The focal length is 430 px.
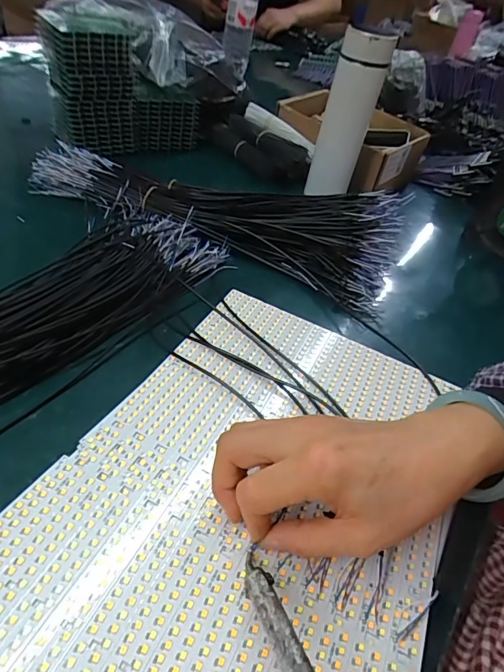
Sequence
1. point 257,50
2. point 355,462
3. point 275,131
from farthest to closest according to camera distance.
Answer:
point 257,50 > point 275,131 > point 355,462

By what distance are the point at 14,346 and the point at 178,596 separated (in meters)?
0.22

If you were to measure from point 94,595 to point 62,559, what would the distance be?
0.03 meters

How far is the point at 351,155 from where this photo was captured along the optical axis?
2.271 ft

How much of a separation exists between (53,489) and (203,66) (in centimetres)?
67.3

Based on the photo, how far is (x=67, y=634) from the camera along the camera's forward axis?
0.21 meters

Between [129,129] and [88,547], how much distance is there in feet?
2.07

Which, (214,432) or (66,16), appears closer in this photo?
(214,432)

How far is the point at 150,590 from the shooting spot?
0.23m

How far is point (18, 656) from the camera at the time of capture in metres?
0.20

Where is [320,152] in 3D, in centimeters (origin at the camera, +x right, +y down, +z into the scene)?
(11.2, -30.3, 70.4)

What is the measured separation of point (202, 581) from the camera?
238 millimetres

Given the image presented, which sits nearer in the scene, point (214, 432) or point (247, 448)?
point (247, 448)

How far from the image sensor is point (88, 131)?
639mm

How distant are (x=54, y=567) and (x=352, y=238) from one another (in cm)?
42.7

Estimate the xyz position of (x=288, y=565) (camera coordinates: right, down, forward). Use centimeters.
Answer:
(2.2, 13.5, 25.1)

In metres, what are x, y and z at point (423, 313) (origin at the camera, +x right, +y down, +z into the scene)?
(0.204, -0.027, 0.508)

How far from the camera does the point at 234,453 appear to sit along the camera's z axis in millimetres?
240

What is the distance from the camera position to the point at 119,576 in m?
0.23

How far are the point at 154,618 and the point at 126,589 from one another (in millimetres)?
21

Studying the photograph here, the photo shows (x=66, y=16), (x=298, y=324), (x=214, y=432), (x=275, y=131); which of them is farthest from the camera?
(x=275, y=131)

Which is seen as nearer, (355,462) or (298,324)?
(355,462)

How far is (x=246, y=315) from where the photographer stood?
41.0cm
